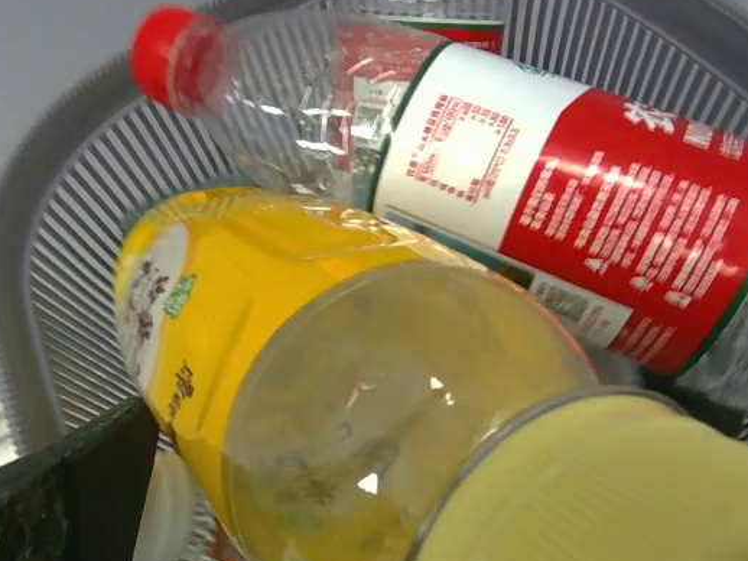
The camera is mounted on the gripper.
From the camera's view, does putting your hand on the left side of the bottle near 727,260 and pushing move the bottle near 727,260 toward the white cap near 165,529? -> No
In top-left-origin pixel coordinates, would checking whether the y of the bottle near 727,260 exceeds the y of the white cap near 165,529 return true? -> No
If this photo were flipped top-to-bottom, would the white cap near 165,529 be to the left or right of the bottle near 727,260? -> Left
